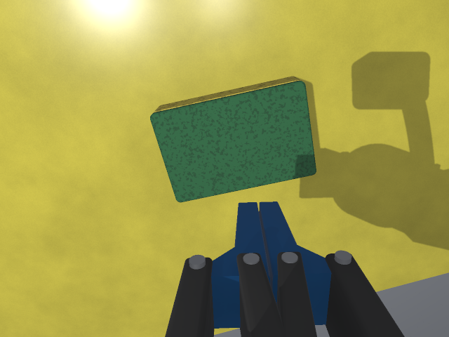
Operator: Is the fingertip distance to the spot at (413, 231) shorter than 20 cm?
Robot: No.
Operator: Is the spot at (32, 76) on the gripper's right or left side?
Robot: Left.
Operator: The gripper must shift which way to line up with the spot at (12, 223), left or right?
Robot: Left.
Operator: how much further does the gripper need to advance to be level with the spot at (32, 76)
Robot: 14 cm.
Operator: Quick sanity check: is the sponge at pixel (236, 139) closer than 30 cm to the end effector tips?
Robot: Yes.
